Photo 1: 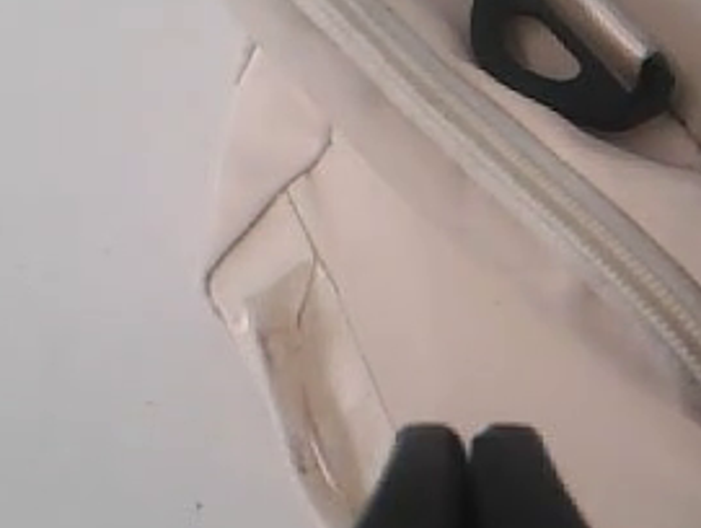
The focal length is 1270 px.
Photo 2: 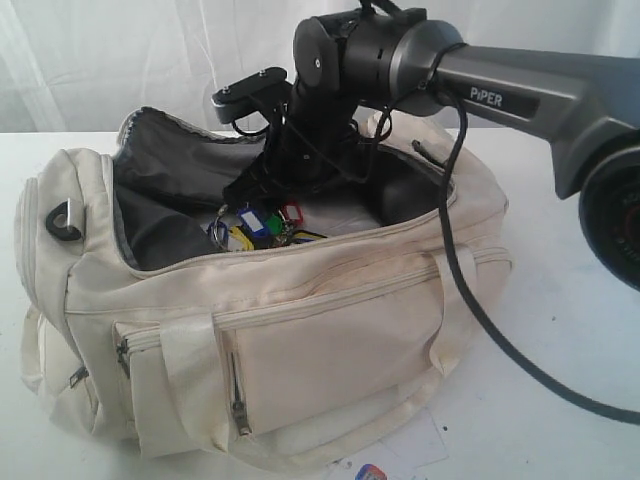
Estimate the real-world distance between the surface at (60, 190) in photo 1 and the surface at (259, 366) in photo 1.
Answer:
13.0 centimetres.
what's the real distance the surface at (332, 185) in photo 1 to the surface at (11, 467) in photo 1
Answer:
13.3 centimetres.
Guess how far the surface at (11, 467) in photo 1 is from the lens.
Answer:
41.5 centimetres.
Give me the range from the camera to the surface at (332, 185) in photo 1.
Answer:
40.2 centimetres.
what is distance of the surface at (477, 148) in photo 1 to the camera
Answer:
22.1 centimetres.
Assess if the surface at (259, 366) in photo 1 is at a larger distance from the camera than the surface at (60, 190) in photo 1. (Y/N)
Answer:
N.
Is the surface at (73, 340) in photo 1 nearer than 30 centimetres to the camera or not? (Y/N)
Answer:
N.
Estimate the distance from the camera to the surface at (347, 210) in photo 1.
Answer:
39.2 centimetres.
